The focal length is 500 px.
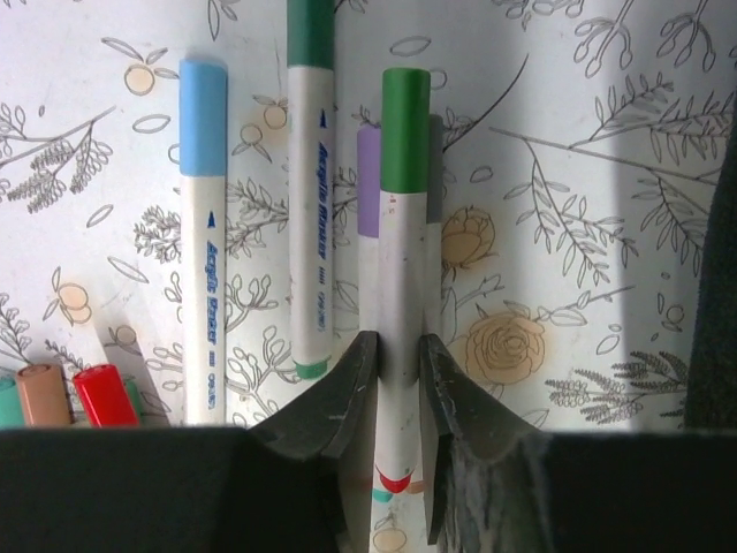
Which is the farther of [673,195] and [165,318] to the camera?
[165,318]

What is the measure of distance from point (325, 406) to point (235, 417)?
9.9 centimetres

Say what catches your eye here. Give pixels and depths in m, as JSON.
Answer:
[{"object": "purple-capped pen", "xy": [367, 186], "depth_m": 0.141}, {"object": "dark-green-capped pen", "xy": [310, 173], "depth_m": 0.140}, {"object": "light-blue-capped pen", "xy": [203, 230], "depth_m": 0.150}]

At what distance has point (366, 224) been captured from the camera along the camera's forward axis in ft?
0.469

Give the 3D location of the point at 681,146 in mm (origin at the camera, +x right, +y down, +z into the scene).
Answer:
(92, -38, 140)

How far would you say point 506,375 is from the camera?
164 millimetres

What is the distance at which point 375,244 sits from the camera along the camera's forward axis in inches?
5.54

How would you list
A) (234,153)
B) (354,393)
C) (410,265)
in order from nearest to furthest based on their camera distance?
(354,393), (410,265), (234,153)

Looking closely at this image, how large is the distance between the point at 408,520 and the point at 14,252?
0.532 feet

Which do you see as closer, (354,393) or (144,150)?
(354,393)

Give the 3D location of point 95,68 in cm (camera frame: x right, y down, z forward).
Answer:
(-7.8, -6.0, 14.8)

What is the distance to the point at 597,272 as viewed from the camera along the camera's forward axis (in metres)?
0.152

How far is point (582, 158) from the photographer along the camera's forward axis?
144 millimetres

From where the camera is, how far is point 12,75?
150 mm

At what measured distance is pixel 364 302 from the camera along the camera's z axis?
6.02 inches

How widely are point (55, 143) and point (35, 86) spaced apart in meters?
0.016

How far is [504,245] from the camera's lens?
15.2 cm
